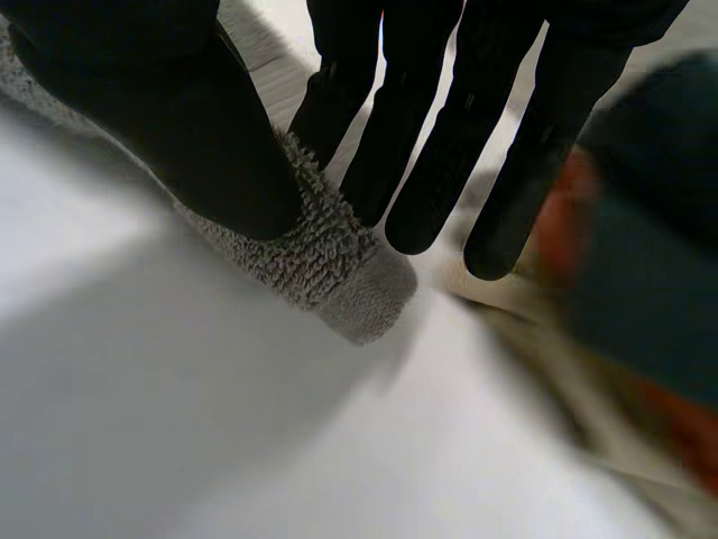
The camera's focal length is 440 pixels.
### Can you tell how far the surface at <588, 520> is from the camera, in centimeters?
It's about 18.7 cm away.

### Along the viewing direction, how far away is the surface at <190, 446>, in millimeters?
Estimated at 114 mm.

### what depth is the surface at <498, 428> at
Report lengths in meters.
Around 0.187 m.

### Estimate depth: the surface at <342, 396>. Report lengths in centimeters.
Its depth is about 15.0 cm.

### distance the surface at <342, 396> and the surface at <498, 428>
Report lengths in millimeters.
I get 79 mm.

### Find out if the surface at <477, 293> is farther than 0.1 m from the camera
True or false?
True.

